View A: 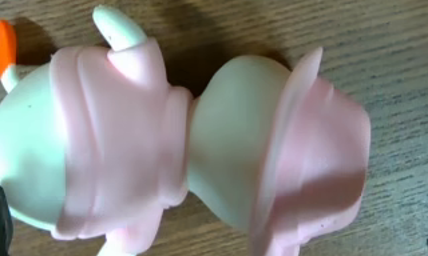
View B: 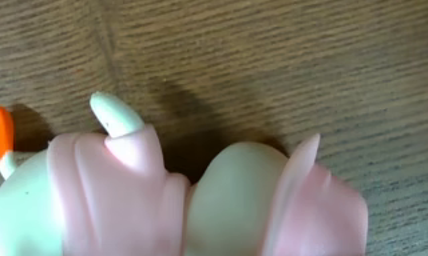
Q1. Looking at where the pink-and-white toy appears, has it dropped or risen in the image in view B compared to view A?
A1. dropped

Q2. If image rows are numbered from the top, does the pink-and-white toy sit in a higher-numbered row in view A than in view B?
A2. no

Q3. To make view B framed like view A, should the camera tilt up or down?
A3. down

